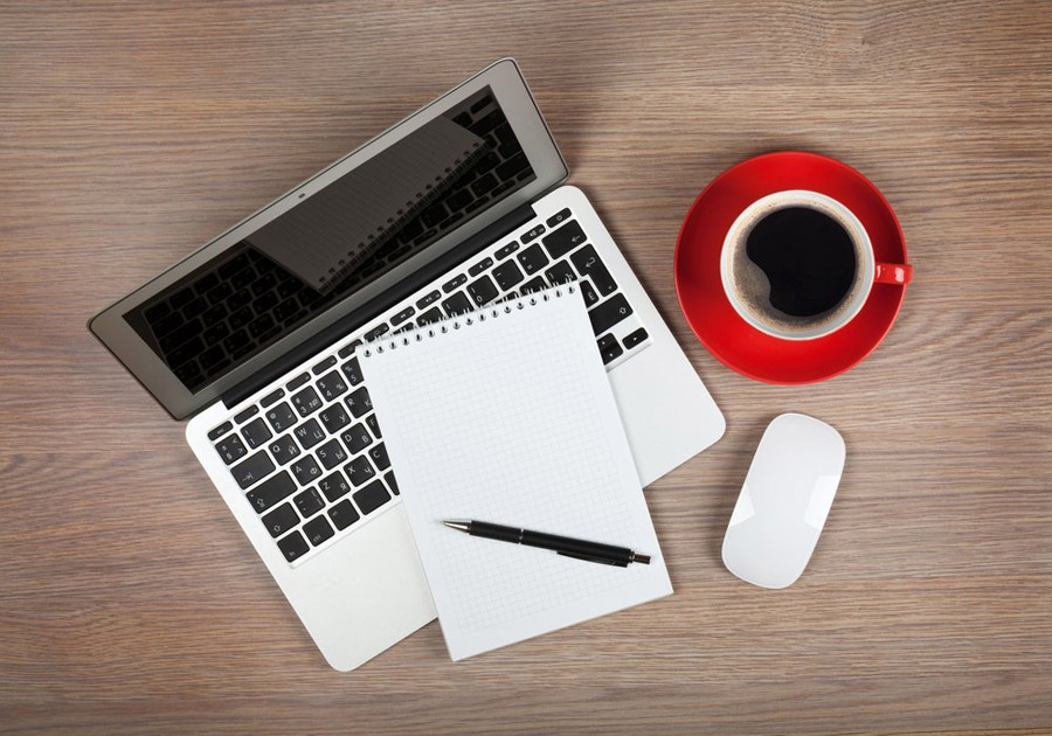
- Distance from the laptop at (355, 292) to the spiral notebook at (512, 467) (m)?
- 0.15 m
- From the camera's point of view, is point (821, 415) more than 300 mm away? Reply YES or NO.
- YES
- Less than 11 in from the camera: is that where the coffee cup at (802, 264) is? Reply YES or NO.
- NO
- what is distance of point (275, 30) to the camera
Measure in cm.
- 74 cm
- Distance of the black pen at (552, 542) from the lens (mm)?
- 706 mm
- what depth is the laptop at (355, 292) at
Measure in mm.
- 718 mm
